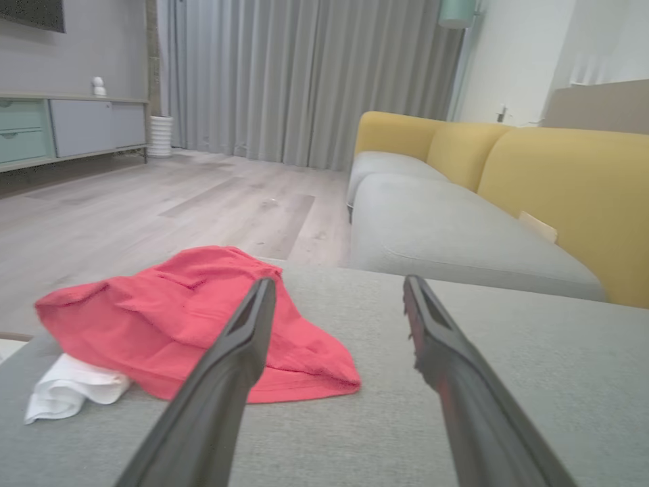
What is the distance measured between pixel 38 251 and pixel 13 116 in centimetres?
93.4

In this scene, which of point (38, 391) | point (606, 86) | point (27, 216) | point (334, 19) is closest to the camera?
point (38, 391)

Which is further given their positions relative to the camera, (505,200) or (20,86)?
(20,86)

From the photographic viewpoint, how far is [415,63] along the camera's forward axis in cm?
348.2

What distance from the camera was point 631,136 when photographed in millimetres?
859

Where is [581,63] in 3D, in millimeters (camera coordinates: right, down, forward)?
(1311, -919, 1614)

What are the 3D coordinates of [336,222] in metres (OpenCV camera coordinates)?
(0.074, -0.123, 2.008)

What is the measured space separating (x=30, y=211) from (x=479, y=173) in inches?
87.29

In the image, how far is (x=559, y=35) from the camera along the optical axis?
1.667 m

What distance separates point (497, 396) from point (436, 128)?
3.024 m

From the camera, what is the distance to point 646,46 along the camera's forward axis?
1.379 m

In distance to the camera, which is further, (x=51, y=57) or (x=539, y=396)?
(x=51, y=57)

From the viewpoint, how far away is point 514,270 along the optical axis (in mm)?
708

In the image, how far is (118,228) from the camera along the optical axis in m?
1.505

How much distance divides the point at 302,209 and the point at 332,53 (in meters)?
2.221

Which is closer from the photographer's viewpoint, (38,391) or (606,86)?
(38,391)

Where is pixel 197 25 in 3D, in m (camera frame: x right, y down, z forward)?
(-1.316, -2.259, 3.493)

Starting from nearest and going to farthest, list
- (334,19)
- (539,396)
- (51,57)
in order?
(539,396) < (51,57) < (334,19)

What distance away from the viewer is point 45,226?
143.4 centimetres

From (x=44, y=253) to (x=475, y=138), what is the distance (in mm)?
2025

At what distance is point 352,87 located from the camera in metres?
3.600

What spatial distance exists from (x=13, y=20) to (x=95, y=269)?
180.5 cm

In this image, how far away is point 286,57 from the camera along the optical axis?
11.583ft
